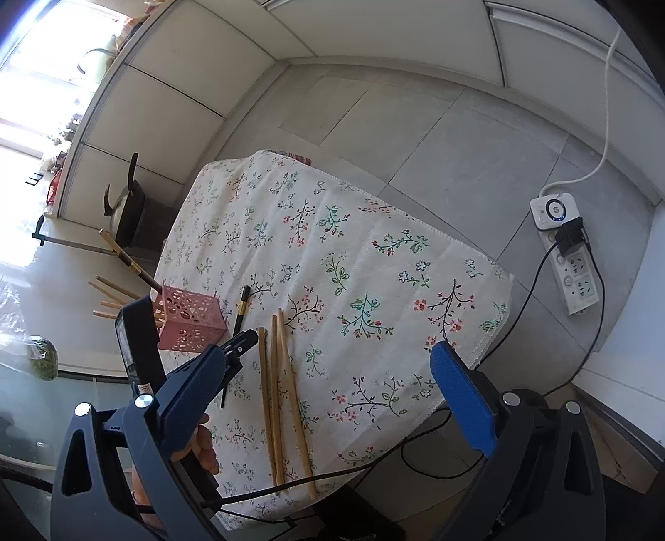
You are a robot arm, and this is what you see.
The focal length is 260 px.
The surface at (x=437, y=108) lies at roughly fifty-one centimetres from the camera.
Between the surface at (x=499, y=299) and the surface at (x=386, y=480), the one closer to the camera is the surface at (x=499, y=299).
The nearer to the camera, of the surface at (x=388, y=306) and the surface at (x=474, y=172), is the surface at (x=388, y=306).
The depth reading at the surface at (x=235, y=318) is thirty-five centimetres.
